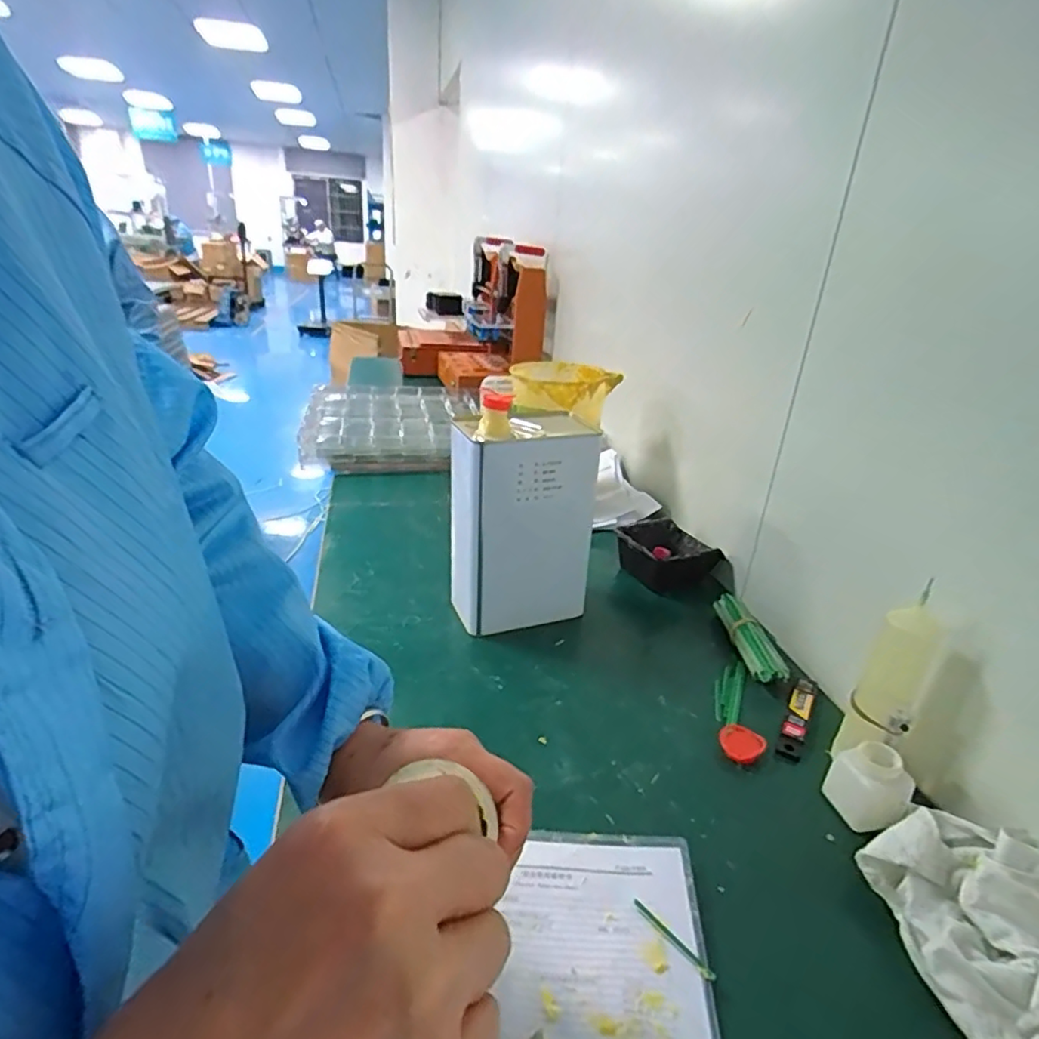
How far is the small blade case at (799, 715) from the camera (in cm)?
66.6
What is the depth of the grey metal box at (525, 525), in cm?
76.9
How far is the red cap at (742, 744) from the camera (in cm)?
62.5
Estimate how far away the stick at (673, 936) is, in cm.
43.9
